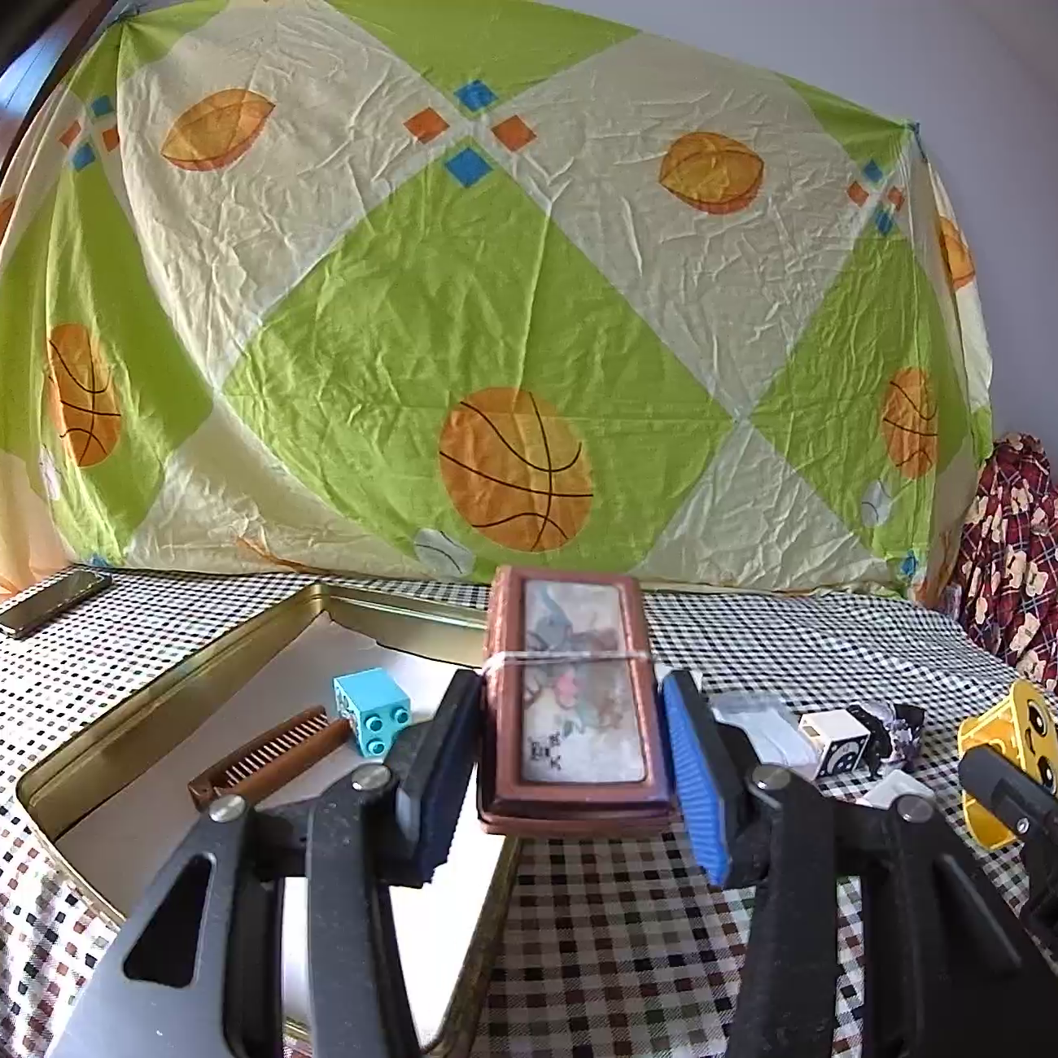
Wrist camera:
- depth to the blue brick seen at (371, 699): 0.241 meters
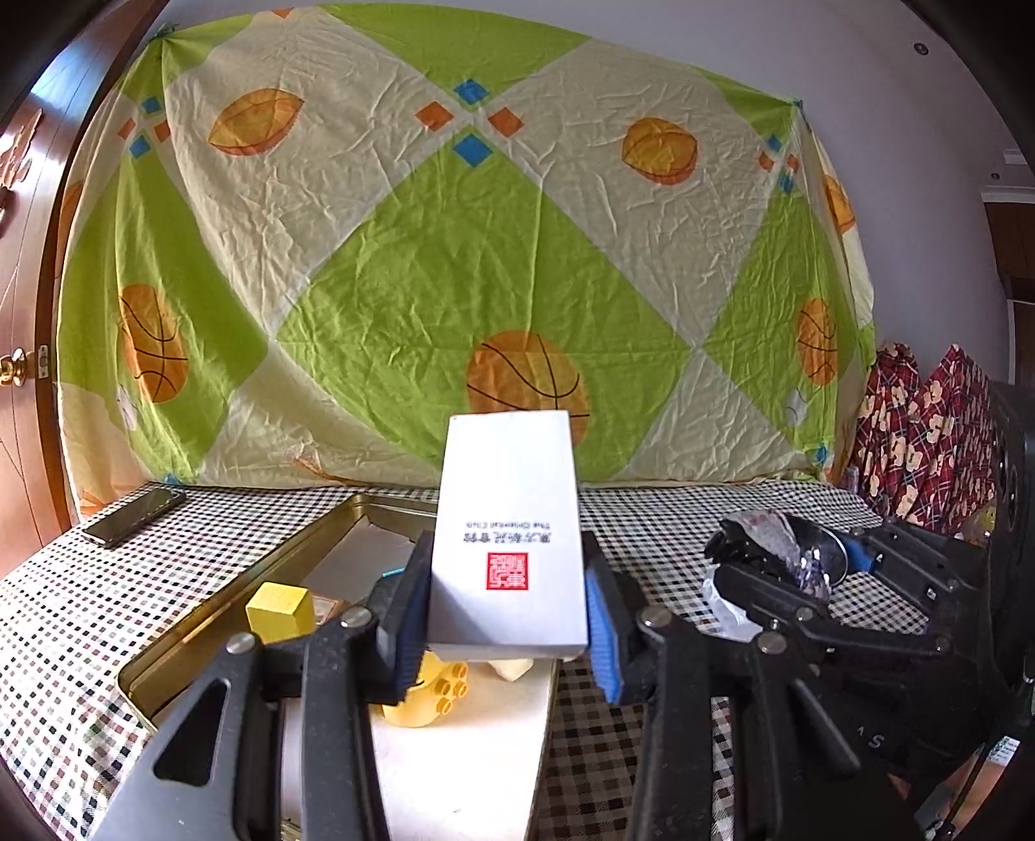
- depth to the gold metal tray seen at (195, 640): 0.151 meters
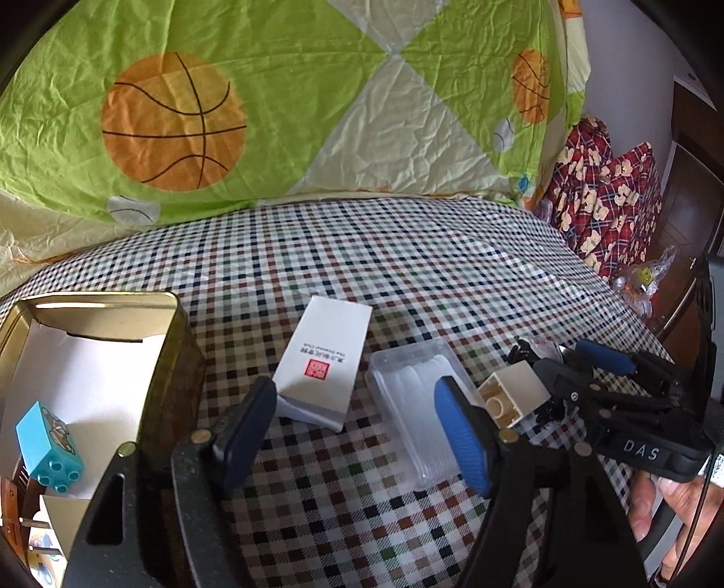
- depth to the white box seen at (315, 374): 0.132 meters
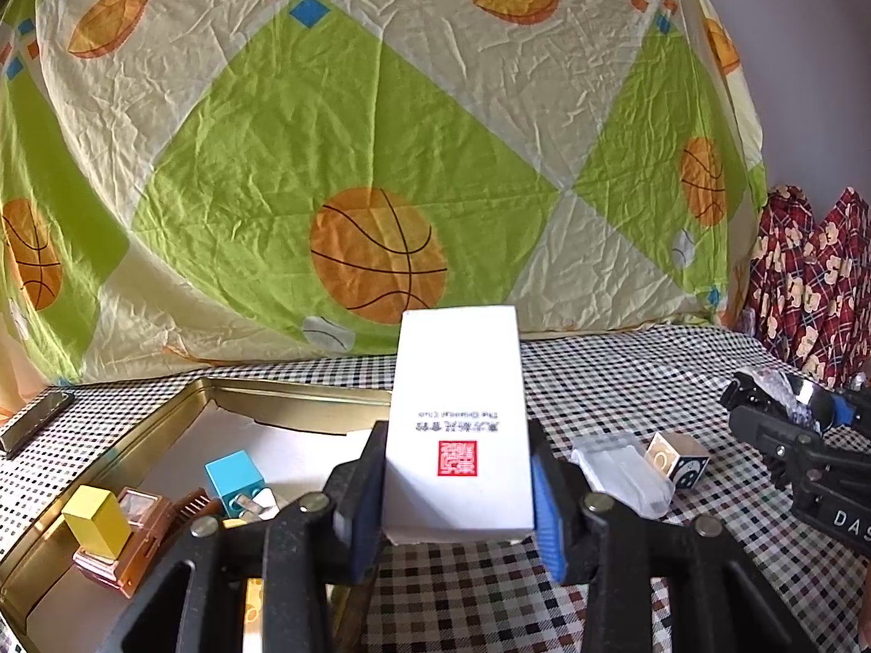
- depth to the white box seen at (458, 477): 0.095 meters
